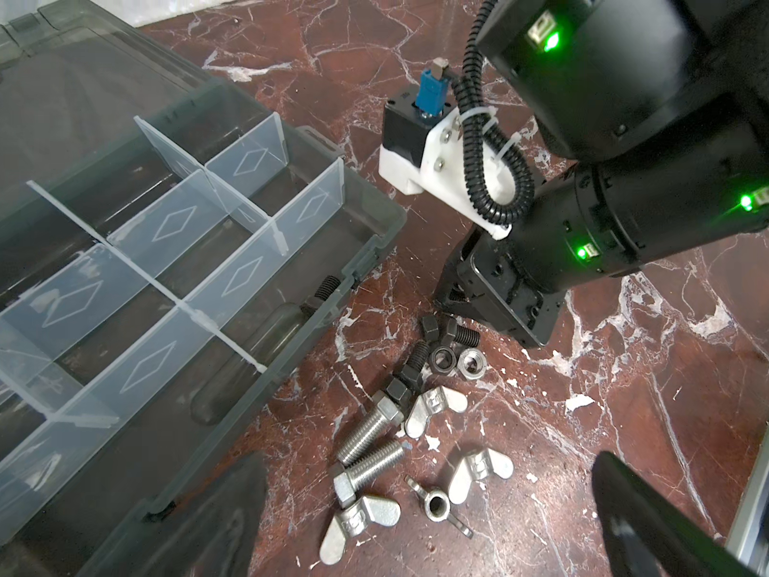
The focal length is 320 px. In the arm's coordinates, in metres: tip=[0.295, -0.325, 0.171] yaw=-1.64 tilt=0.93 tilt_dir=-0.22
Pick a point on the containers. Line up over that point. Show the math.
Containers: at (182, 225)
Where the gripper would land: (388, 463)
Offset right in the image ≈ -0.163 m
Offset up in the image ≈ 0.150 m
Image right, in the arm's axes = (cos(yaw), sin(yaw)) = (cos(-1.64), sin(-1.64)) = (-0.069, -0.998)
Image up, in the arm's axes = (-sin(yaw), cos(yaw)) = (0.998, -0.069)
Move = offset right * image right + offset up * image up = -0.163 * (-0.069, -0.998) + 0.150 * (0.998, -0.069) = (0.161, 0.152) m
New position = tip + move = (0.295, -0.325) + (0.161, 0.152) = (0.456, -0.173) m
Length of the move = sqrt(0.161^2 + 0.152^2) = 0.221 m
Lined up before the move (within 0.02 m)? 0.221 >= 0.02, so no
